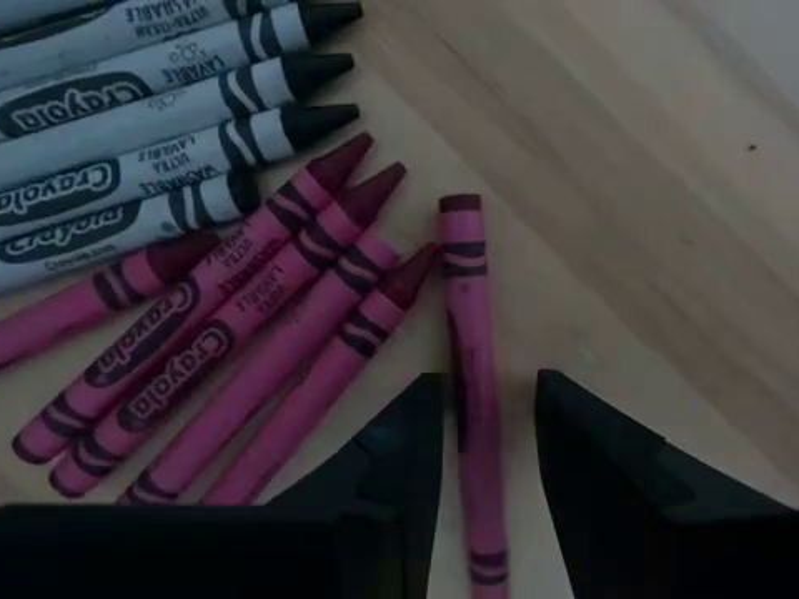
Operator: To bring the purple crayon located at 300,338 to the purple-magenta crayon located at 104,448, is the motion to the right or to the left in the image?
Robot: left
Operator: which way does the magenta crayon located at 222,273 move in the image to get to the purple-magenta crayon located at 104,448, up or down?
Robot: down
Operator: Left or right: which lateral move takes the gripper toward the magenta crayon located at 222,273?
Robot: left
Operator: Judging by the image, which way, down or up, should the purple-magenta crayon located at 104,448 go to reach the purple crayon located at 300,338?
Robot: up
